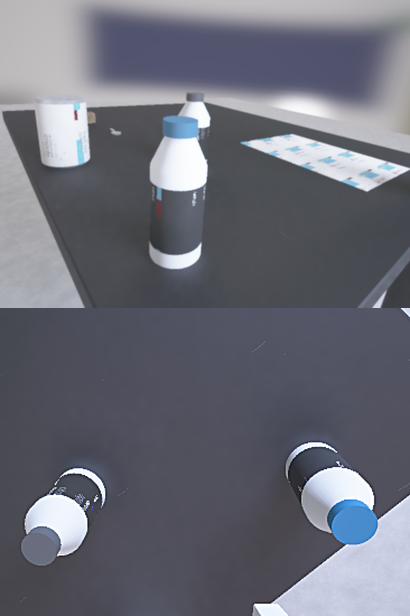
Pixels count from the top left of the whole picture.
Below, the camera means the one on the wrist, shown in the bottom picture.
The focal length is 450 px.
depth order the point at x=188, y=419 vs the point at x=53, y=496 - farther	the point at x=188, y=419
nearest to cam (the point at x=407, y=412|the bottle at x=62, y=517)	the bottle at x=62, y=517
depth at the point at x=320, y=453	16.5 inches
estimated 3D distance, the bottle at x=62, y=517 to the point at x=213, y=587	8.2 inches
